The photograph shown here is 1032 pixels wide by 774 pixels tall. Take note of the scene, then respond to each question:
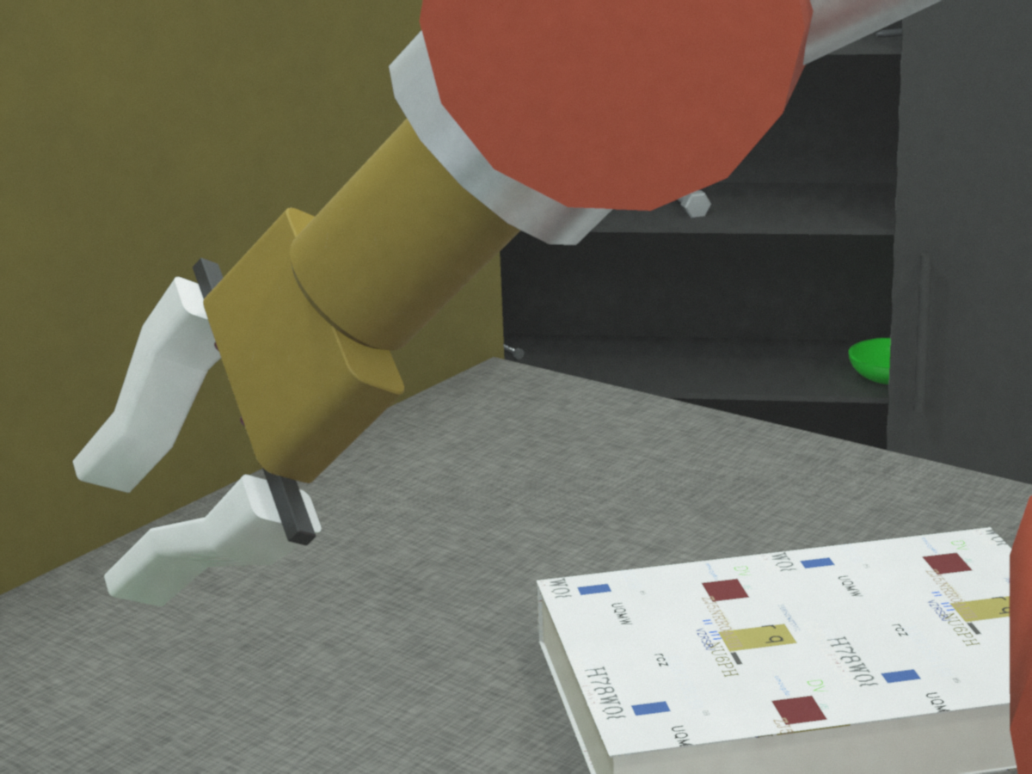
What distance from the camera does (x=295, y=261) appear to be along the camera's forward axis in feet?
1.947

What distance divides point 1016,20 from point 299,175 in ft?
2.860

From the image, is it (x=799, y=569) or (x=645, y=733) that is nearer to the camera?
(x=645, y=733)

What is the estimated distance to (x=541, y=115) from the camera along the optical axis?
517 millimetres

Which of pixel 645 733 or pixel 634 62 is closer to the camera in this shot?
pixel 634 62

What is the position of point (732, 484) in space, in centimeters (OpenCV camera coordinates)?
(12.7, 5.7, 109.7)

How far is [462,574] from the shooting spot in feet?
3.287

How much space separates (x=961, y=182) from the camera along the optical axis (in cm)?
178.7

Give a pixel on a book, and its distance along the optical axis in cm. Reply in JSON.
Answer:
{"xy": [791, 660], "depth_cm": 83.6}

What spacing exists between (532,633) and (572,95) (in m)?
0.473

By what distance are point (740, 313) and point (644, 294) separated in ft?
0.356

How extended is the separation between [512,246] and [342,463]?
37.77 inches

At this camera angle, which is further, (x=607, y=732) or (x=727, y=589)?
(x=727, y=589)

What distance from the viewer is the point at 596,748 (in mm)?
810

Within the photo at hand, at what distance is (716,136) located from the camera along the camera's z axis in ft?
1.663

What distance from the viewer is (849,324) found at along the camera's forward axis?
6.722ft

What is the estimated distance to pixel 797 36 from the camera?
1.614 ft

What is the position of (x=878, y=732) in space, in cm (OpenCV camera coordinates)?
(15.4, 14.7, 79.2)
